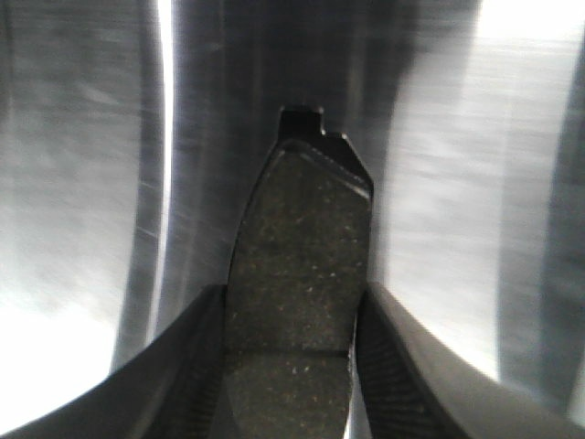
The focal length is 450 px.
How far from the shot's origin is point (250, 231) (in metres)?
0.11

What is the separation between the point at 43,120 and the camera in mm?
176

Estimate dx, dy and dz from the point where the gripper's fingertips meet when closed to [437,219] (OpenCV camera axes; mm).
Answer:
(53, -25, 44)

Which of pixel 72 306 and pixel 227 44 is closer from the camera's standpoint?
pixel 227 44

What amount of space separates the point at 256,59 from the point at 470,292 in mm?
118

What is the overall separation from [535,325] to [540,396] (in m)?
0.03

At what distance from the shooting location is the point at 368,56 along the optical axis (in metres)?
0.17

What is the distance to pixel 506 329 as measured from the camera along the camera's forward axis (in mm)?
171

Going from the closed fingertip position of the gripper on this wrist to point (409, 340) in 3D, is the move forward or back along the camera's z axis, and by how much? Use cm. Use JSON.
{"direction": "back", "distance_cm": 3.3}

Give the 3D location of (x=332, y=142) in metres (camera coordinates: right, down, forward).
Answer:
(0.010, -0.016, 0.112)

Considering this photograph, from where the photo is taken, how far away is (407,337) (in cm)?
8.9

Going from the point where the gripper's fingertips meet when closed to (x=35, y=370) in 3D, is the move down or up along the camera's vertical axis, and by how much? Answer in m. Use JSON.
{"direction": "down", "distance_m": 0.040}

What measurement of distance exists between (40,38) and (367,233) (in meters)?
0.14

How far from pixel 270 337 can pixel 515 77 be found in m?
0.13

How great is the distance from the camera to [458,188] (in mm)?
163

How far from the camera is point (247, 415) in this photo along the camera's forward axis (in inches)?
4.80

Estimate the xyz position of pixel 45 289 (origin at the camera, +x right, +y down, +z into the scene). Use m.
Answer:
(-0.103, 0.036, 0.192)

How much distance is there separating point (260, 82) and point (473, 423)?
0.14 metres

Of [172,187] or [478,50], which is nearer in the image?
[478,50]

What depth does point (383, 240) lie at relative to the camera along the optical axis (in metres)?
0.17

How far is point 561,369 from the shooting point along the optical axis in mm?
188

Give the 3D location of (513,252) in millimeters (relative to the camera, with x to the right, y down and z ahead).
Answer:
(80, 17, 164)

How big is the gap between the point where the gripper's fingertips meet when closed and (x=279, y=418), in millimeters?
30

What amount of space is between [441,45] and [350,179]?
0.09m
